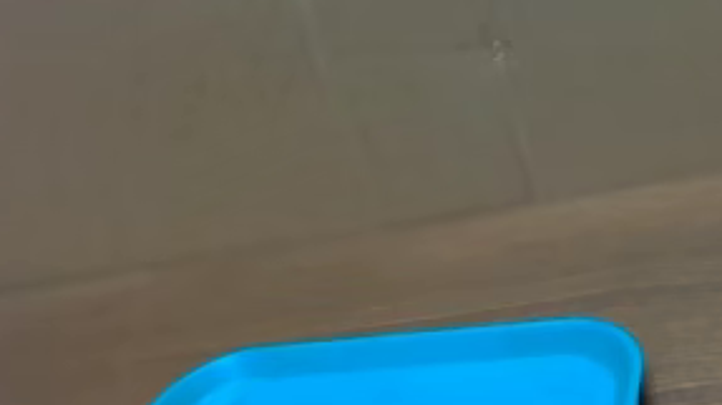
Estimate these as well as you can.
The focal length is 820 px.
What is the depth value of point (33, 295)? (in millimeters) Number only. 867
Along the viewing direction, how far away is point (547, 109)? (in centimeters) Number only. 61.2
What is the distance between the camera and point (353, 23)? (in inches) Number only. 25.3
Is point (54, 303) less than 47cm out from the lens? no
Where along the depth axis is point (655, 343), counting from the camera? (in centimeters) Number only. 41.8
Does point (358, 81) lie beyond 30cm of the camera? yes
